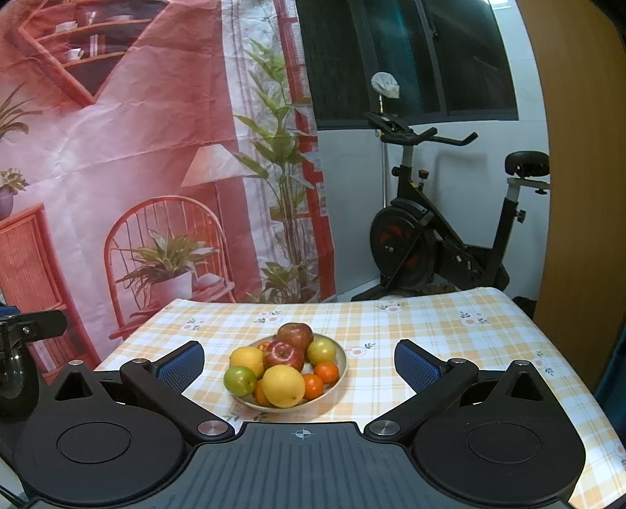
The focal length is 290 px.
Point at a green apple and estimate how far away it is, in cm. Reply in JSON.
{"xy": [240, 380], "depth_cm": 38.2}
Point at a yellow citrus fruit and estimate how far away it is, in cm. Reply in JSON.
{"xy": [283, 384], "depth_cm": 35.8}
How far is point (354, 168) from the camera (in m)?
1.66
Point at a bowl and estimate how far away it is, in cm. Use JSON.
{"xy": [340, 358], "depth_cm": 46.9}
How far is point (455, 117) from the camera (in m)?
1.31
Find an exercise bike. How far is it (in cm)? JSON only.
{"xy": [414, 244], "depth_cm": 140.6}
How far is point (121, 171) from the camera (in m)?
0.68
